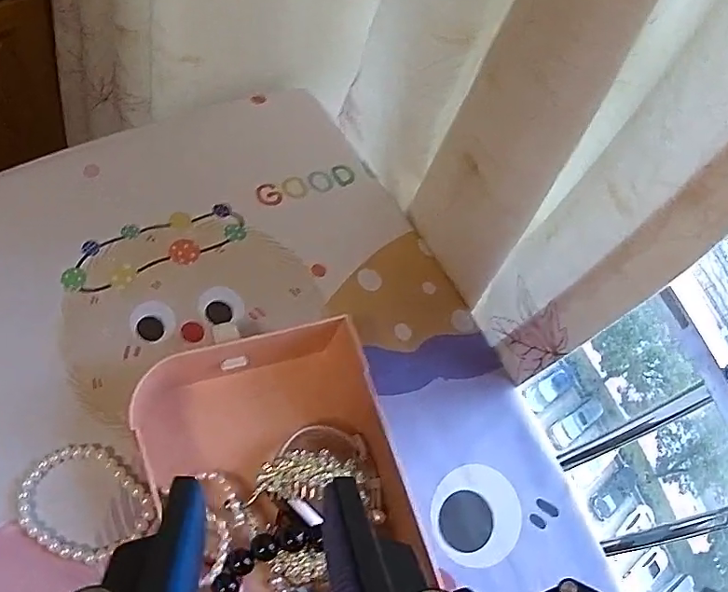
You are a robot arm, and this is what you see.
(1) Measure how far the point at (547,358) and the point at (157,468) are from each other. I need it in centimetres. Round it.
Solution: 25 centimeters
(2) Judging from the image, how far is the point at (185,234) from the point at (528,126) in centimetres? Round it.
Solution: 23 centimeters
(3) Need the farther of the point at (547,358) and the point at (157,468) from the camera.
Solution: The point at (547,358)
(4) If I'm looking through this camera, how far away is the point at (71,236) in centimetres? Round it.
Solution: 35 centimeters
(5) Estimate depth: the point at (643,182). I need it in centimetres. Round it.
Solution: 25 centimeters
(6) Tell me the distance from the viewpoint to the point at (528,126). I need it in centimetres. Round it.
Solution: 29 centimeters
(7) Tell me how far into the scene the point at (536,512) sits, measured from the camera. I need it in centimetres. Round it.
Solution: 36 centimeters
